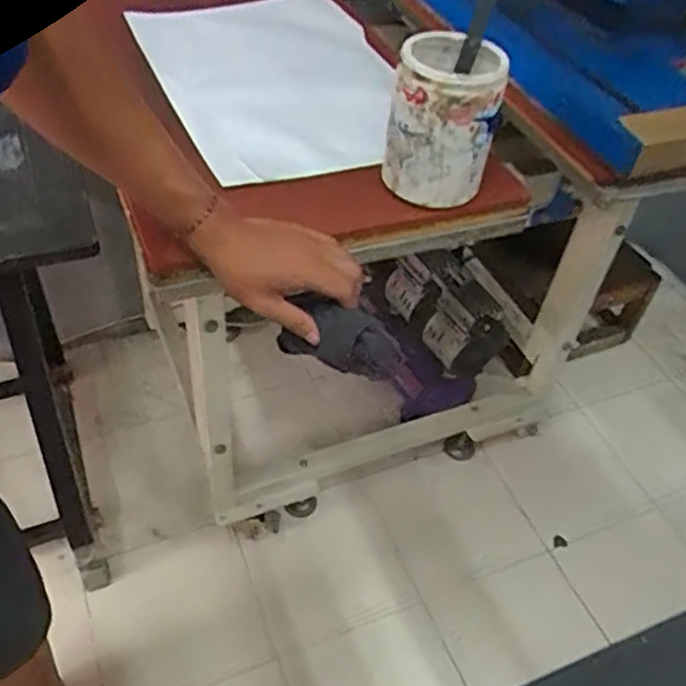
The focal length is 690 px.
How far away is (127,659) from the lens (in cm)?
132.2

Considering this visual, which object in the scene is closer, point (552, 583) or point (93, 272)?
point (552, 583)

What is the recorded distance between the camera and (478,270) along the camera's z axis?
184.8 centimetres

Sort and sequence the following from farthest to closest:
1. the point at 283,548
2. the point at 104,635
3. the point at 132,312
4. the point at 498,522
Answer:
the point at 132,312, the point at 498,522, the point at 283,548, the point at 104,635

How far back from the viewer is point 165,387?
1.854m

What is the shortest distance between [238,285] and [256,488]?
89.6 centimetres

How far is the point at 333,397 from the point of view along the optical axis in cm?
186.0

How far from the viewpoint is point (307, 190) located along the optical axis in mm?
904

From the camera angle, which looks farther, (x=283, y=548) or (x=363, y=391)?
(x=363, y=391)

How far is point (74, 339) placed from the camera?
6.067ft

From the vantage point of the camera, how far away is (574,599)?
150.7 centimetres

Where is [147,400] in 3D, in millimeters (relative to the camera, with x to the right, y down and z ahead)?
(-520, 152, 1836)

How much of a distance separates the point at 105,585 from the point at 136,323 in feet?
2.364

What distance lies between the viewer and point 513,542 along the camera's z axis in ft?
5.378

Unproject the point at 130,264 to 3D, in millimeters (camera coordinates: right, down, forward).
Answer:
(-565, -208, 1838)

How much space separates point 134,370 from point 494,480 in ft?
3.204

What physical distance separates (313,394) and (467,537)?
54.7 centimetres

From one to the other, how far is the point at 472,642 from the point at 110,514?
0.814 metres

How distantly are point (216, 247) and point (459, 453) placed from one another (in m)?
1.255

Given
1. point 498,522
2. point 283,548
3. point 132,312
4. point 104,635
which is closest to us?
point 104,635

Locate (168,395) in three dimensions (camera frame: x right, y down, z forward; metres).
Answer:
(-0.470, 0.141, 1.860)

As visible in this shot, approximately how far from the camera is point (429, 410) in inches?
69.57

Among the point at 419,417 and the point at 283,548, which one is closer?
the point at 283,548
